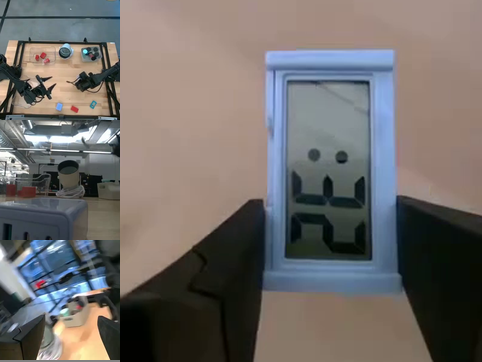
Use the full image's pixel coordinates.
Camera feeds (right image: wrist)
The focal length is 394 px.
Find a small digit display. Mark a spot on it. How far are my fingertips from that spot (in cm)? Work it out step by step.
Where the fingertips would meet: pixel (332, 218), depth ≈ 10.9 cm
Small digit display: pixel (328, 164), depth ≈ 10.0 cm
Forward = object depth − fingertip depth = 10.0 − 10.9 = -0.9 cm
Right of the fingertips ≈ -0.2 cm
Down from the fingertips ≈ -1.5 cm
Total distance = √(forward² + right² + down²) = √((-0.9)² + (-0.2)² + (-1.5)²) = 1.8 cm
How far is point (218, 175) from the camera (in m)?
0.156
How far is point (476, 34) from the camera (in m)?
0.156
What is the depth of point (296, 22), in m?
0.162
